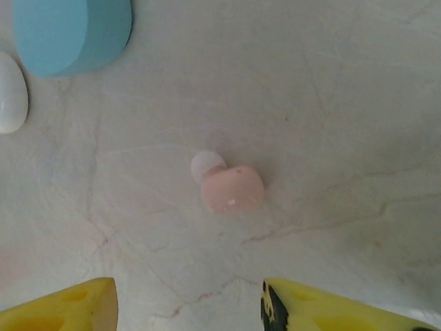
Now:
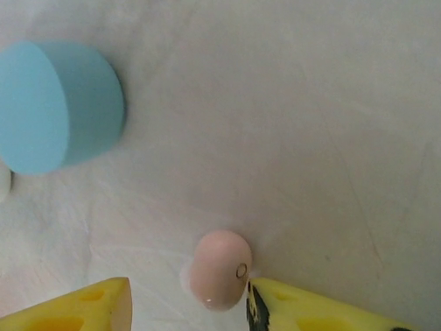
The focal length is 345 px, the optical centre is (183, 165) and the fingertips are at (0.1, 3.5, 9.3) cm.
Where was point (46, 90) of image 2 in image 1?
out of view
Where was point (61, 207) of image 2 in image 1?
[72, 125]
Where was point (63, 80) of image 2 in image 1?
out of view
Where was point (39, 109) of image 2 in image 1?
[63, 9]
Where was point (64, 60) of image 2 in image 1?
out of view
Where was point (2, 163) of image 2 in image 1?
[22, 84]
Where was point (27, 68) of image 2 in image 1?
out of view
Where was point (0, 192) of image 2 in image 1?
[17, 120]
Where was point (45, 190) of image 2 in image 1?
[58, 112]
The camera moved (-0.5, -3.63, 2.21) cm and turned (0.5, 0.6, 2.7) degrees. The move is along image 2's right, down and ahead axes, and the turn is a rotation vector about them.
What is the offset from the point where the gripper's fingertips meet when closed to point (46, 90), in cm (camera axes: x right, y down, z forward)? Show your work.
Match in image 1: out of view, so can't triangulate
Depth ≈ 9.6 cm
Right of the camera = (x − centre x) × depth ÷ focal length = (46 − 183) × 9.6 ÷ 345 = -3.8 cm
Down from the camera = (y − centre y) × depth ÷ focal length = (90 − 165) × 9.6 ÷ 345 = -2.1 cm
Offset = (right, down, depth) − fingertips = (-3.8, -2.1, 9.6) − (0.1, 3.5, 9.3) = (-3.9, -5.6, 0.3) cm
Between the fingers? no
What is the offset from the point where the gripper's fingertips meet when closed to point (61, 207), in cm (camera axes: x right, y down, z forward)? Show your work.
Match in image 1: (72, 125)
Lens distortion: small
Corrected for the turn = (72, 125) rotated by (-0.5, -0.6, -2.7) degrees = (66, 133)
Disparity in y = 133 − 207 = -74 px
Pixels from centre = 133 − 165 = -32 px
Depth = (focal length × move down − pixels from centre × move ahead) ÷ disparity = (345 × (-3.63) − (-32) × 2.21) ÷ (-74) = (-1252.35 − (-70.72)) ÷ (-74) = -1181.63 ÷ (-74) = 16.0 cm
Right of the camera = (x − centre x) × depth ÷ focal length = (61 − 183) × 16.0 ÷ 345 = -5.7 cm
Down from the camera = (y − centre y) × depth ÷ focal length = (207 − 165) × 16.0 ÷ 345 = 1.9 cm
Offset = (right, down, depth) − fingertips = (-5.7, 1.9, 16.0) − (0.1, 3.5, 9.3) = (-5.8, -1.6, 6.7) cm
Between the fingers? no
